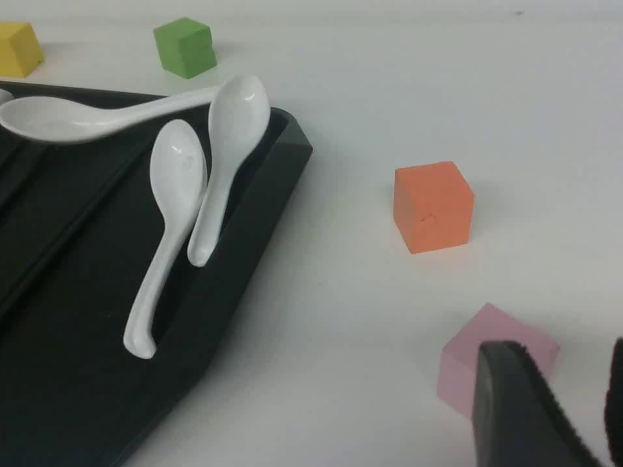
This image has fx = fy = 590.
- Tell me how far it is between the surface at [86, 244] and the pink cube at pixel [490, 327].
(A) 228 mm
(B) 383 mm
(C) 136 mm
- A
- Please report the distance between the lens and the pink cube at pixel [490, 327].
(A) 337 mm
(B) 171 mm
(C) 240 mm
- C
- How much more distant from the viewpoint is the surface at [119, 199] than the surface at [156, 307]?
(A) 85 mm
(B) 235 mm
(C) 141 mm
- A
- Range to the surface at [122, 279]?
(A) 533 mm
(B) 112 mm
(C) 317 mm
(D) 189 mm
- C
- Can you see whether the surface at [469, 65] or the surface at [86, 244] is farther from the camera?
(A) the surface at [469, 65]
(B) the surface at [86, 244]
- A
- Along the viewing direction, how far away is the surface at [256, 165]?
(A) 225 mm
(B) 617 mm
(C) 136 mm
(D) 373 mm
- D
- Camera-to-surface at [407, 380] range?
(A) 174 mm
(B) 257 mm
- B
